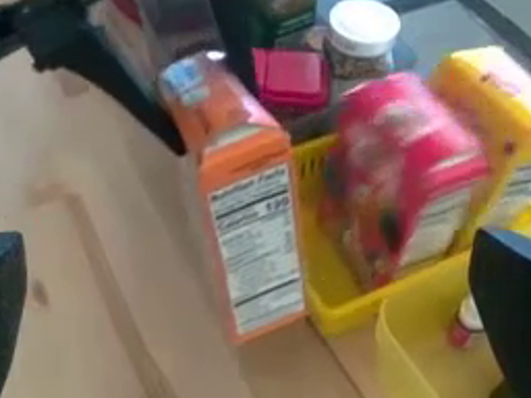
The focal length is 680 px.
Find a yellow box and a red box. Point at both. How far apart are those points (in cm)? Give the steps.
Yellow box: pixel (525, 125), depth: about 33.8 cm
Red box: pixel (409, 156), depth: about 33.0 cm
Difference across the image: about 6.3 cm
Depth difference = 33.8 - 33.0 = 0.8 cm
Total distance = sqrt(difference across the image^2 + depth difference^2) = sqrt(6.3^2 + 0.8^2) = 6.4 cm
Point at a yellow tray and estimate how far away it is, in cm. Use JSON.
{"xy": [351, 318], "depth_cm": 36.2}
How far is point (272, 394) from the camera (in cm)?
38.1
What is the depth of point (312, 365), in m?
0.392
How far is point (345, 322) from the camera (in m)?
0.366
